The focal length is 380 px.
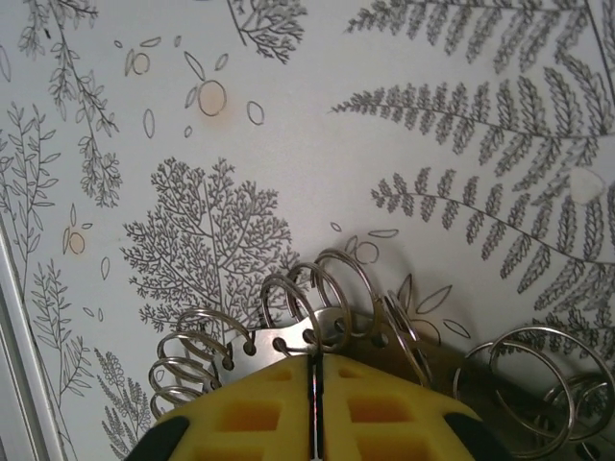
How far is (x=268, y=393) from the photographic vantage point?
7.1 centimetres

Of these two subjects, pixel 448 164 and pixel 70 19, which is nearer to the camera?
pixel 448 164

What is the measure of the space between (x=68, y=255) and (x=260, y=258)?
0.076 m

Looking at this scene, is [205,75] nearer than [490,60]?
No

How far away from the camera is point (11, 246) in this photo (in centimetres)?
14.1

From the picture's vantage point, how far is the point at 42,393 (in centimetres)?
15.0

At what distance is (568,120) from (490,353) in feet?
0.172

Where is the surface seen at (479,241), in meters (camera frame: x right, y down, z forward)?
(0.038, 0.003, 0.083)

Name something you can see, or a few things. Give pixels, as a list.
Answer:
- keyring (258, 353)

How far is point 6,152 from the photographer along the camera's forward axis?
0.132 m

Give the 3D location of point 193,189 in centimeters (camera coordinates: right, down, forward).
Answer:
(-3.3, -1.2, 10.7)

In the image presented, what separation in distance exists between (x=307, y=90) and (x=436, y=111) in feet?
0.100

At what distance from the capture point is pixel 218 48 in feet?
0.317

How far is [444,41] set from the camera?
78mm

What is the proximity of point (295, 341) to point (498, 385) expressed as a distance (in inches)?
1.99

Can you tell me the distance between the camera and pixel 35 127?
0.125 metres

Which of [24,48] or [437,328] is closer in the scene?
[437,328]

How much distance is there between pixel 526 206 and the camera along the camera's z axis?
0.078m
